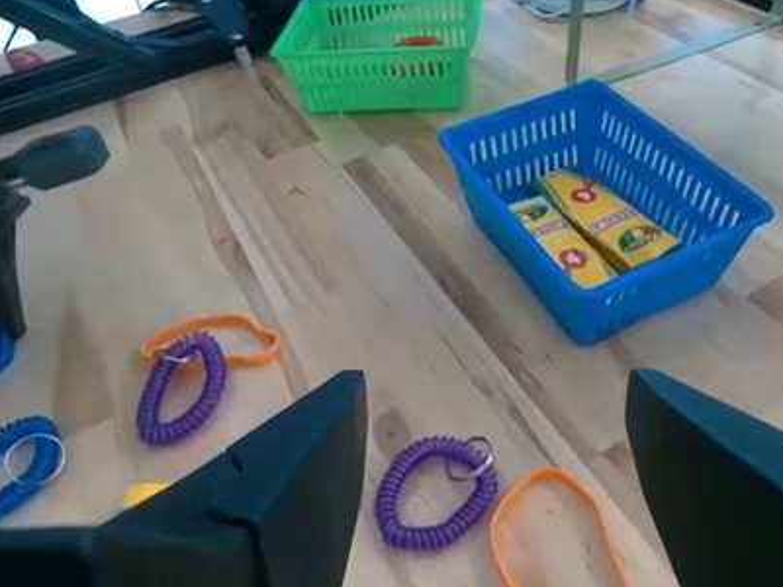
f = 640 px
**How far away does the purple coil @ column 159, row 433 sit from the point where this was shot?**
30.3 centimetres

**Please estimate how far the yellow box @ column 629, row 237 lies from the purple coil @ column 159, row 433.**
26.2 centimetres

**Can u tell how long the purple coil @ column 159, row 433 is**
5.9 centimetres

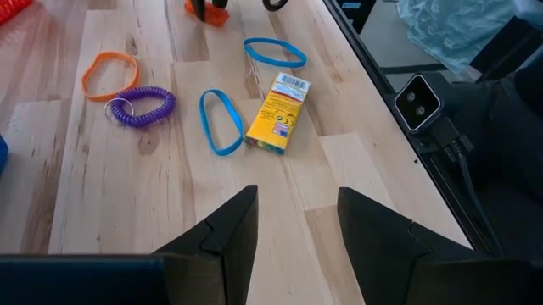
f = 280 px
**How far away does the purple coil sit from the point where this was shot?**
26.1 centimetres

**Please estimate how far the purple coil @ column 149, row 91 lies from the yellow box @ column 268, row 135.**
12.3 centimetres

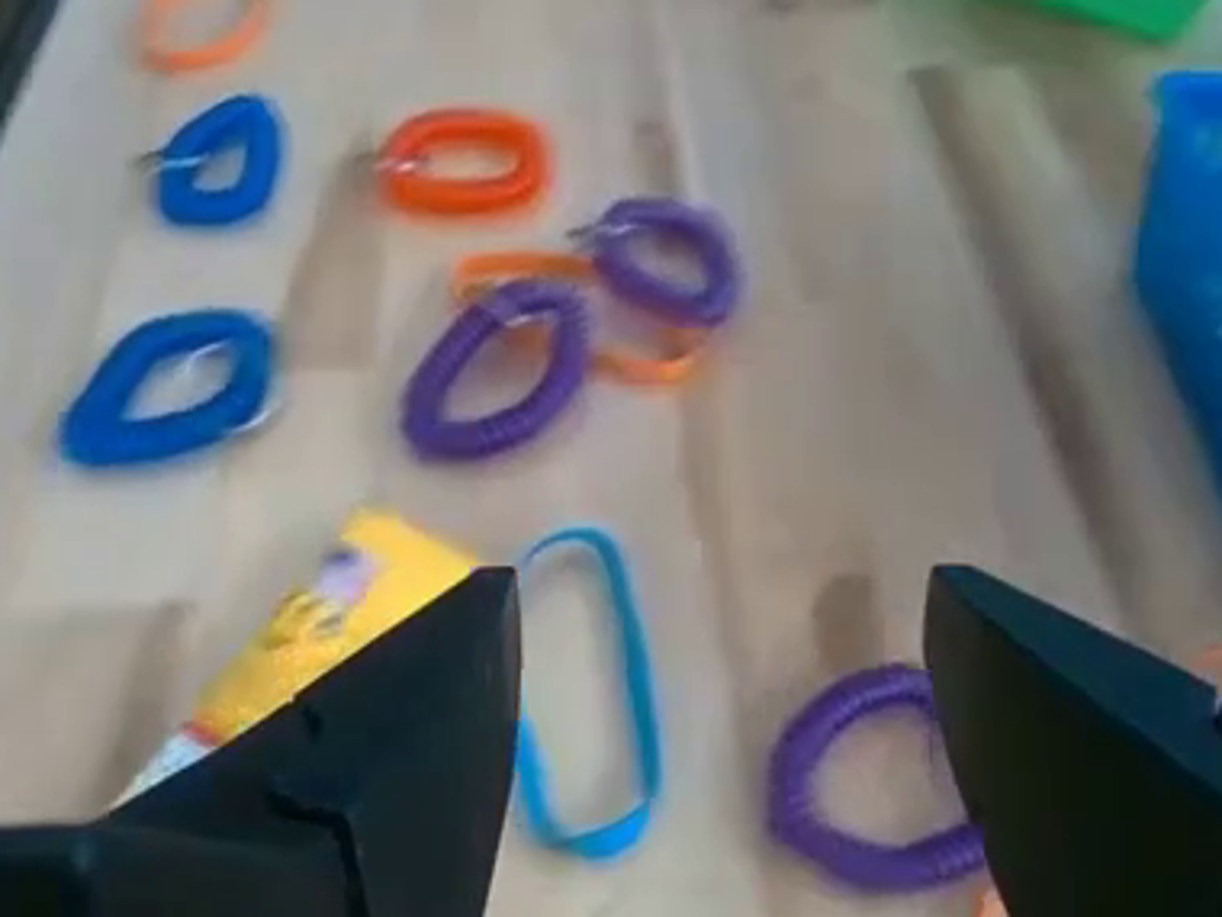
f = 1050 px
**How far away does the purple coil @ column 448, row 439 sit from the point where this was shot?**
26.7 centimetres

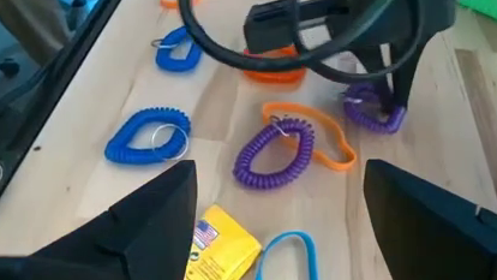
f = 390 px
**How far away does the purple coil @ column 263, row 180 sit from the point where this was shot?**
24.6 centimetres

